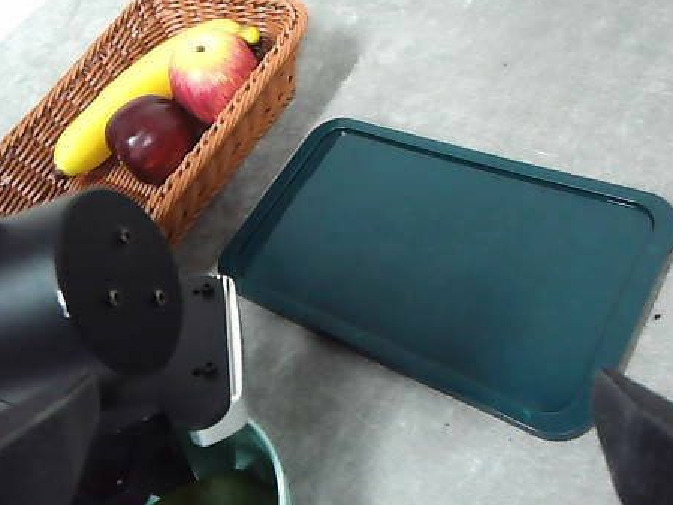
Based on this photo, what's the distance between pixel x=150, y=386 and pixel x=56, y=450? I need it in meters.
0.141 meters.

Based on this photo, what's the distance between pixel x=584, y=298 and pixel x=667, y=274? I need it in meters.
0.048 meters.

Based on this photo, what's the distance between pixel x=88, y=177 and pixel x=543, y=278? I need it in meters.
0.381 meters.

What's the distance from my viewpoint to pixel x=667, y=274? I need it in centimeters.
38.1 centimeters.

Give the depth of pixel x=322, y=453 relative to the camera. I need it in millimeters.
386 millimeters.

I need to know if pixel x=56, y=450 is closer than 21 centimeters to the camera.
Yes.

